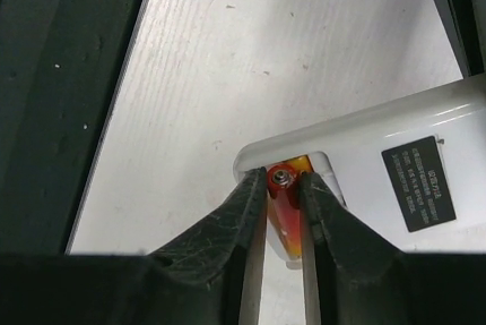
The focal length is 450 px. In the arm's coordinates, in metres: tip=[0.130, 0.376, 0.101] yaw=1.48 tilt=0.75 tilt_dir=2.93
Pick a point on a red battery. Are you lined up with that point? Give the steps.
Red battery: pixel (285, 203)
Going straight down, the gripper lands at: (281, 183)
Offset right in the image ~ 0.001 m
Offset up in the image ~ -0.006 m
Image right, in the arm's axes = (cos(yaw), sin(yaw)) = (cos(1.48), sin(1.48)) = (0.091, 0.996)
Image up, in the arm's axes = (-sin(yaw), cos(yaw)) = (-0.996, 0.091)
Move = offset right * image right + offset up * image up = 0.001 * (0.091, 0.996) + (-0.006) * (-0.996, 0.091) = (0.006, 0.000) m
New position = tip + move = (0.130, 0.376) + (0.006, 0.000) = (0.136, 0.376) m
Distance to move = sqrt(0.006**2 + 0.000**2) = 0.006 m
Lined up (within 0.02 m)? 0.006 < 0.02, so yes
